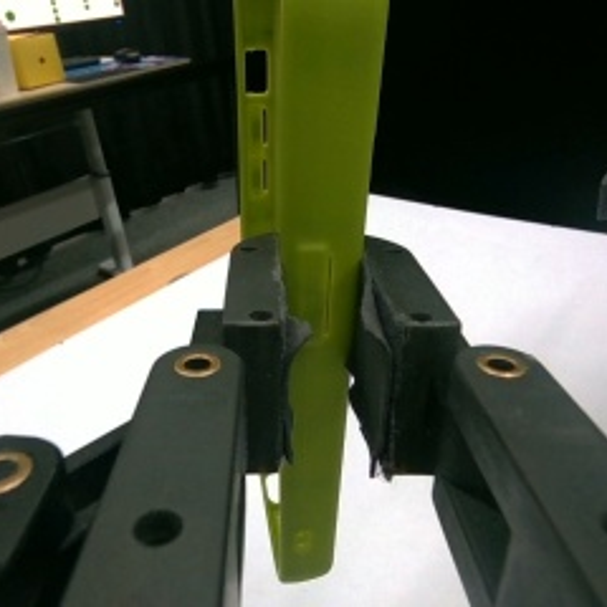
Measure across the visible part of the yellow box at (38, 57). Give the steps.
True span ≈ 10.5 cm
Opposite edges: (13, 64), (60, 53)
Span in the image = sqrt((60 - 13)^2 + (64 - 53)^2) = 48 px
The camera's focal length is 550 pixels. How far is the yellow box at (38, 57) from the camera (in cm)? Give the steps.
Distance = focal length * true span / span in the image = 550 * 10.5 / 48 = 120.3 cm
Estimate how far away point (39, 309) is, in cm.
183.8
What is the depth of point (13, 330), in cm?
50.9
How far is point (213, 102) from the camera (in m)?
2.520
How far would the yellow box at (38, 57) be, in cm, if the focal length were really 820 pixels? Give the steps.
Distance = focal length * true span / span in the image = 820 * 10.5 / 48 = 179.4 cm
